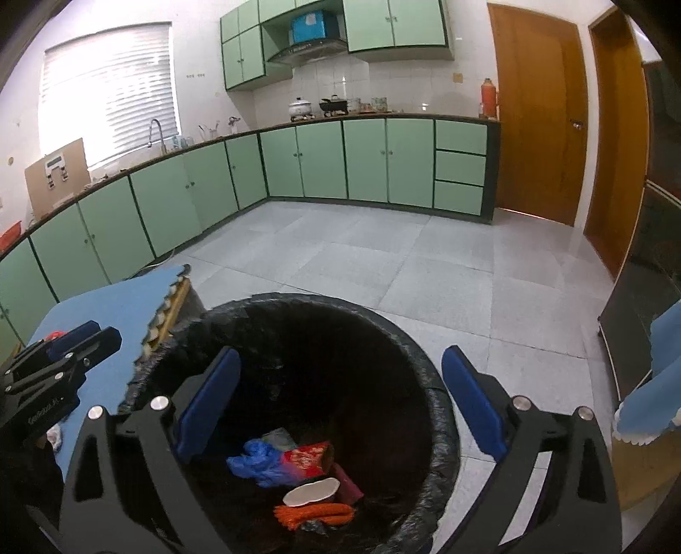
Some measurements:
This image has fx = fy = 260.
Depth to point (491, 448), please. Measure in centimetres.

Looks like 6.0 centimetres.

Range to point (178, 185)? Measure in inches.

The depth is 63.3 inches.

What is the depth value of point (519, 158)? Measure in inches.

Approximately 65.8 inches.

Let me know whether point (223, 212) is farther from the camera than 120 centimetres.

Yes.

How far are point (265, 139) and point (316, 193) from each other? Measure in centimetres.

Around 76.8 centimetres.

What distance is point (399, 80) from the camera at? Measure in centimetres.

Somewhere near 177.4 centimetres.

